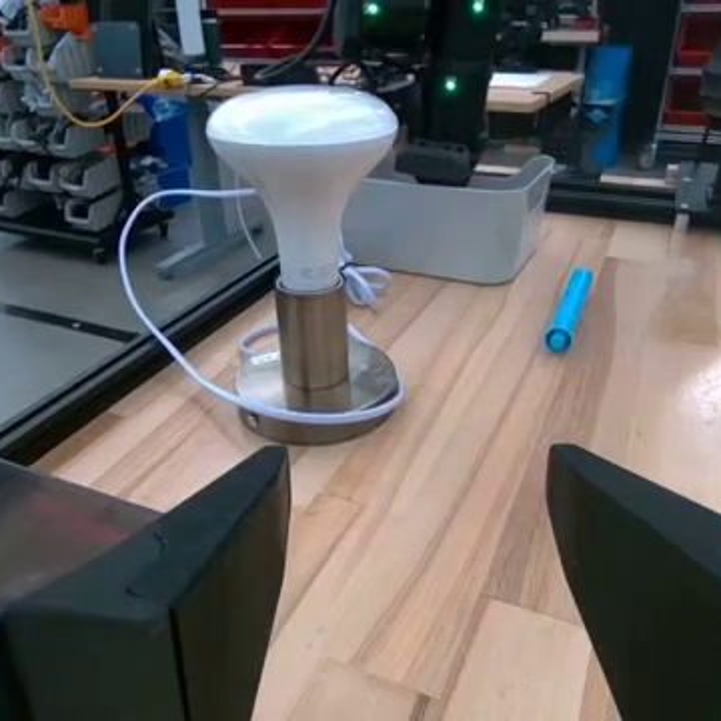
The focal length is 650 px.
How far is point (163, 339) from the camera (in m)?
0.432
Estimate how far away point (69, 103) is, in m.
2.738
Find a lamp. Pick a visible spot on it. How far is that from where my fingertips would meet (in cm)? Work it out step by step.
Where the fingertips would meet: at (426, 480), depth ≈ 11.0 cm
Lamp: at (305, 137), depth ≈ 29.2 cm
Forward = object depth - fingertip depth = 29.2 - 11.0 = 18.2 cm
Right of the fingertips ≈ -3.7 cm
Down from the fingertips ≈ -12.3 cm
Distance = √(forward² + right² + down²) = √(18.2² + (-3.7)² + (-12.3)²) = 22.3 cm
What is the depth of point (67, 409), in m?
0.378
